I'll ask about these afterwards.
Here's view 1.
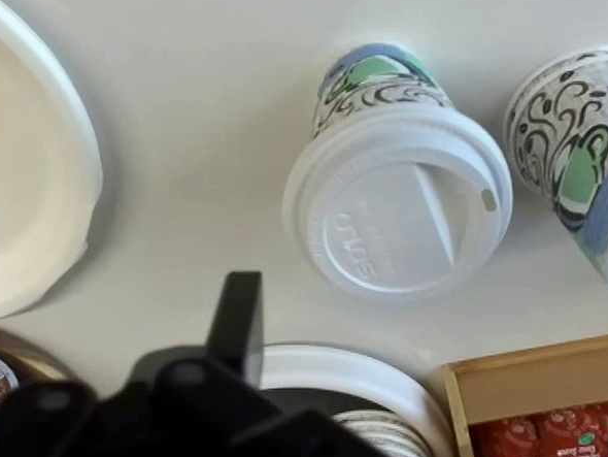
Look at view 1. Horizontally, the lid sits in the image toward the right.
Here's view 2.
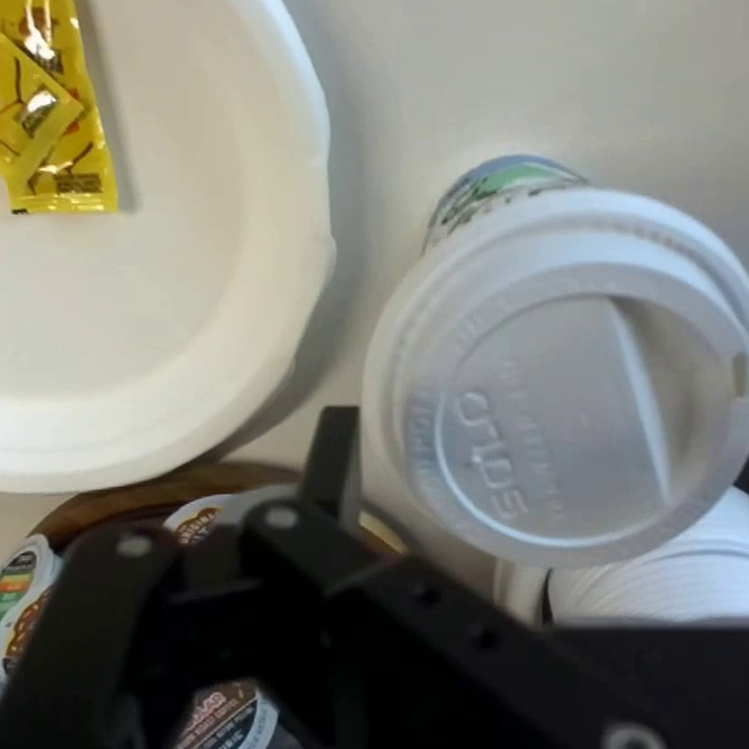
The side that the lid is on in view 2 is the right.
